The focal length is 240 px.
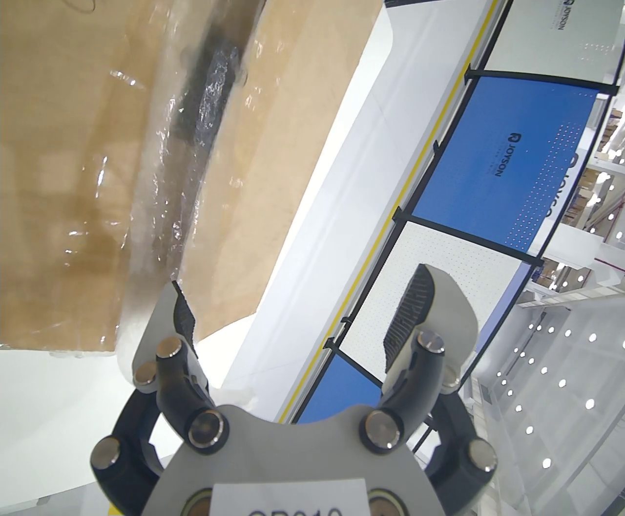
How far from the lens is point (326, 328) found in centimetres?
226.1

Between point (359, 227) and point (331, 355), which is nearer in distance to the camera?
point (359, 227)

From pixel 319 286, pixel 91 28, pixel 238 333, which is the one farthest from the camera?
pixel 319 286

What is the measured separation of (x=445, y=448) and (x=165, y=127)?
168 millimetres

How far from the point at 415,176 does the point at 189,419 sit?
2525mm

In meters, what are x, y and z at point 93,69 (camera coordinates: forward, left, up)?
(0.086, 0.083, 0.077)

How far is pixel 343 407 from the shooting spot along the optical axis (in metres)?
2.235

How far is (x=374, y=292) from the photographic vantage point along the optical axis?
226.0 centimetres

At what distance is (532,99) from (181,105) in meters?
2.828

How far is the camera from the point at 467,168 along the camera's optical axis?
1965 millimetres

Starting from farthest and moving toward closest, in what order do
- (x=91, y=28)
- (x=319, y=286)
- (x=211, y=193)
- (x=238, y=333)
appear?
(x=319, y=286) > (x=238, y=333) > (x=211, y=193) > (x=91, y=28)

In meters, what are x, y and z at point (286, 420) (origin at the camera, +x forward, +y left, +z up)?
(2.545, 0.156, -1.744)

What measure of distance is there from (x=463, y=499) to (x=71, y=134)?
17.8 cm

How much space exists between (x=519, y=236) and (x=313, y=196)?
2.037 metres

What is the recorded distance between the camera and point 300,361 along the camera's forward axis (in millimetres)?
2183

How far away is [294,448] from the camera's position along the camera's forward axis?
0.174 ft

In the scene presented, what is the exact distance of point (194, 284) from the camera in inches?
6.44

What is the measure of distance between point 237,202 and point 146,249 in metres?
0.062

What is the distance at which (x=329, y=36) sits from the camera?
0.144 metres

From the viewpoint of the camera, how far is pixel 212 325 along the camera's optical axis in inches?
7.88

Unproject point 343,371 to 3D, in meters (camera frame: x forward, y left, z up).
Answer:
(2.310, -0.409, -1.099)

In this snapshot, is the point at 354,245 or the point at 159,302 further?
the point at 354,245

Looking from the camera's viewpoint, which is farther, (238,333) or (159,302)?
(238,333)
